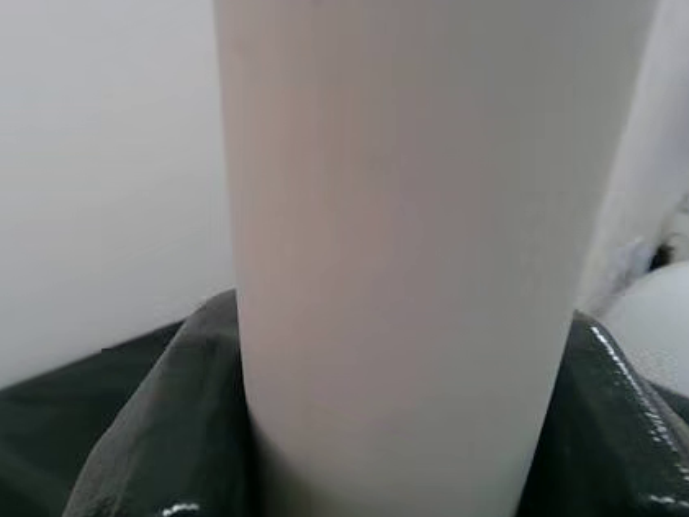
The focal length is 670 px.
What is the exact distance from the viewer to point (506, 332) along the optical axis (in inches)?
2.20

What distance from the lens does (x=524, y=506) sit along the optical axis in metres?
0.071

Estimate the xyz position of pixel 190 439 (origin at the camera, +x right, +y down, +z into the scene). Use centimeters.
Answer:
(-1.4, 1.6, 5.8)

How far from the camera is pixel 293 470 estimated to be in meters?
0.063

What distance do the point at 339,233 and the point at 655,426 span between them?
0.035 meters

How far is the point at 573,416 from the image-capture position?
64mm

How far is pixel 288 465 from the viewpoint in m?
0.064

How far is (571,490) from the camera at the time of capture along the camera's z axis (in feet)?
0.200

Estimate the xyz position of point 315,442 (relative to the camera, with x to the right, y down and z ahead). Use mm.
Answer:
(-3, 17, 60)

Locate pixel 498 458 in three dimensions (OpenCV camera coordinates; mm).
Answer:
(14, 19, 62)

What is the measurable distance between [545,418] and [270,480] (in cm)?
2.9

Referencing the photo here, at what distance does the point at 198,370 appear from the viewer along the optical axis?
0.066 m

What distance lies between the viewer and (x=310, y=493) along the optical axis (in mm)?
64

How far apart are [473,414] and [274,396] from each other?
0.060 ft

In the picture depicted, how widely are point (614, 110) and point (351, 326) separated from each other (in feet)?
0.092

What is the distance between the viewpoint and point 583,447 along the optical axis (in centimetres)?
6.1

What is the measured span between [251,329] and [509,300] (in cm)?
2.3

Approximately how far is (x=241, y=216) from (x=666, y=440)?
0.142ft
